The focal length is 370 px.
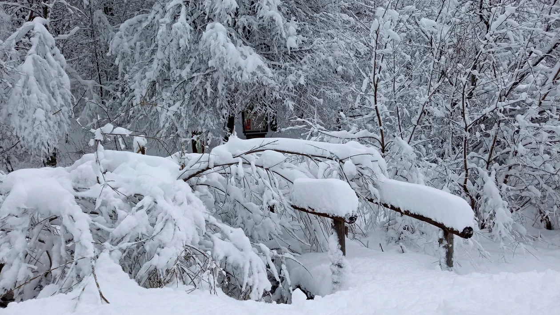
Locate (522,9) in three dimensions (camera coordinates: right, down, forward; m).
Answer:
(3.48, -2.13, 5.30)

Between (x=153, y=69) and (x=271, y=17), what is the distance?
9.41ft

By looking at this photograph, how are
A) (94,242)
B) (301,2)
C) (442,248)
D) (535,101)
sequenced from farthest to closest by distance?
(301,2), (535,101), (442,248), (94,242)

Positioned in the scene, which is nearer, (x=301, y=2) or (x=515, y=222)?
(x=515, y=222)

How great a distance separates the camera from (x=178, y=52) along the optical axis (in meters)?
8.15

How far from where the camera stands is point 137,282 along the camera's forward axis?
2.86 m

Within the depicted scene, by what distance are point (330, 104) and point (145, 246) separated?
7.87 metres

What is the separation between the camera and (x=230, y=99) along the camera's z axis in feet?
29.1

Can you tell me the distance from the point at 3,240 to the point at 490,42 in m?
5.69

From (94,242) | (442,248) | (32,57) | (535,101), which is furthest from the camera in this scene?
(32,57)

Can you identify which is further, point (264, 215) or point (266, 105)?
point (266, 105)

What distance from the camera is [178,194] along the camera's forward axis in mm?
3086

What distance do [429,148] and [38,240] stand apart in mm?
5514

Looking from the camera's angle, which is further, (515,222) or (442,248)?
(515,222)

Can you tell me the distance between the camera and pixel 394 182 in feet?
12.0

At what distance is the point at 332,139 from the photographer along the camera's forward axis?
17.7 ft

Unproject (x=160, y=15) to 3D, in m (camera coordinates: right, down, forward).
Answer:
(-2.65, -3.14, 8.16)

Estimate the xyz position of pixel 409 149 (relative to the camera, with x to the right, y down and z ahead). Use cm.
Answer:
(171, -10, 489)

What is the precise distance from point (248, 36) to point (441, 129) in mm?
5391

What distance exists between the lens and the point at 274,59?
9.27 metres

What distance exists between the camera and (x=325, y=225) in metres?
3.86

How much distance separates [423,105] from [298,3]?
539 centimetres

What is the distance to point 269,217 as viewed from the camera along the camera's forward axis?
155 inches
